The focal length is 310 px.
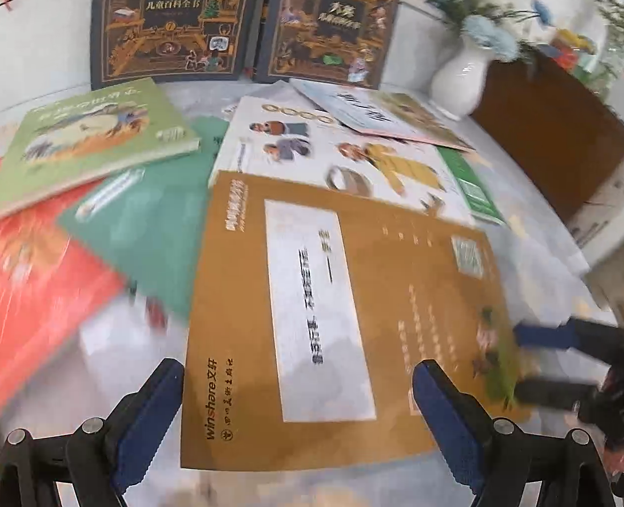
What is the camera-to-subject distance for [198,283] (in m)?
0.139

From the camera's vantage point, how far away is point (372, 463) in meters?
0.126

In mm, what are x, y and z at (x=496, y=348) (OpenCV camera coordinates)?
(133, 64, 183)

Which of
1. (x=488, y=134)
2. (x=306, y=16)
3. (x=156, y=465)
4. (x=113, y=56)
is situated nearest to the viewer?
(x=156, y=465)

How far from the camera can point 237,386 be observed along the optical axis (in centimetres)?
11.8

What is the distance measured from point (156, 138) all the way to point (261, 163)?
8.0 cm

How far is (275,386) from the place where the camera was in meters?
0.124

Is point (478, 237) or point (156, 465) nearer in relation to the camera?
point (156, 465)

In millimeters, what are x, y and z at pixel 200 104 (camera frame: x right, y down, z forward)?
(-116, -161, 284)

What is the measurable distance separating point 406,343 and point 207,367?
0.107 m

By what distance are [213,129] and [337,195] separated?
0.384 ft

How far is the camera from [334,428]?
0.398 feet

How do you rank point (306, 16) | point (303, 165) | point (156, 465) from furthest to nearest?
point (306, 16), point (303, 165), point (156, 465)

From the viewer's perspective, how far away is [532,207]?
0.372m

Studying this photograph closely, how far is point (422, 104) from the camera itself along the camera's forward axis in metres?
0.477

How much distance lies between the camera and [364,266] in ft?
0.589

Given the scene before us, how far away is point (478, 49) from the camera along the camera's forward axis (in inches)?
14.86

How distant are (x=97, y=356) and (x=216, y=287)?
0.230 ft

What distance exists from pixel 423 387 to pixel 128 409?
99 millimetres

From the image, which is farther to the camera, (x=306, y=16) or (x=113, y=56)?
(x=306, y=16)

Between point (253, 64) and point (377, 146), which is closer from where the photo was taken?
point (377, 146)

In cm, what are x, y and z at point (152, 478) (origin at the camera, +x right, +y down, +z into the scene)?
(-6.9, 9.7, 9.3)

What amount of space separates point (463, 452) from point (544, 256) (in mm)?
337
